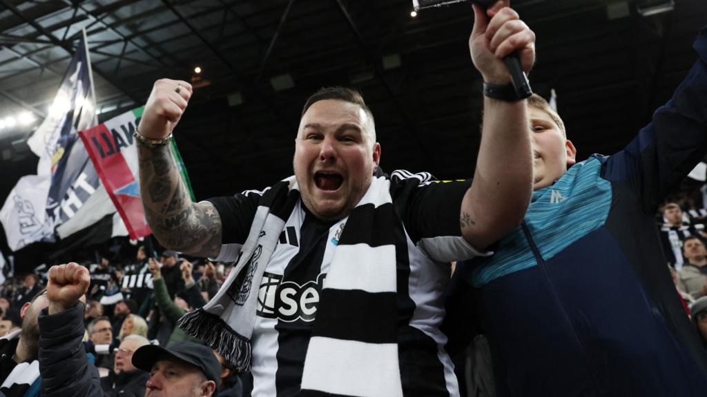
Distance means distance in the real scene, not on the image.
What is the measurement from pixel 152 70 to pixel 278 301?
9.84 metres

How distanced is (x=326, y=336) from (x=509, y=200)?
1.86 feet

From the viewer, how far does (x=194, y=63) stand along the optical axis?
9.87m

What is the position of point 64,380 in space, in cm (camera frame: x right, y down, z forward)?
(-132, 83, 236)

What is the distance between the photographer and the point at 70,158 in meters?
5.63

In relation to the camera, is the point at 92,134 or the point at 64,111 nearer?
the point at 92,134

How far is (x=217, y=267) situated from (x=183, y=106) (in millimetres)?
6553

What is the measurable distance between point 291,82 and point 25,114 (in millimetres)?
6336

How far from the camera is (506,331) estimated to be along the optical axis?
145 centimetres

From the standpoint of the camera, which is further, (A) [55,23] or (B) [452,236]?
(A) [55,23]

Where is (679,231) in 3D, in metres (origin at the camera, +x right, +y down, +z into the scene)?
(3.76, 0.39, 5.98)

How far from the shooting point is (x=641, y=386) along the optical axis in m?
1.24

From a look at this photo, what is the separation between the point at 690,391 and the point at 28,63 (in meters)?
11.9

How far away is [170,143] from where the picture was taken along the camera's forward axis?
1515mm

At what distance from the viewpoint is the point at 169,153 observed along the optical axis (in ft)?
4.93

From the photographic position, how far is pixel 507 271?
144 cm

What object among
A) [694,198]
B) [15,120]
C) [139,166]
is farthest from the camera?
[15,120]

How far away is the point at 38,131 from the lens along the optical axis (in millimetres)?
6281

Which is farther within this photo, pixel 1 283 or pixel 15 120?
pixel 15 120

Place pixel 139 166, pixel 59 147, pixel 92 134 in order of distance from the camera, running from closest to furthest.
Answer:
pixel 139 166 < pixel 92 134 < pixel 59 147

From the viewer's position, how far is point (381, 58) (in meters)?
9.38

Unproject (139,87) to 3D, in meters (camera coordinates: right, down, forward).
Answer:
(-4.43, -2.30, 10.70)

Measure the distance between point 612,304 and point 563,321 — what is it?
0.42 ft
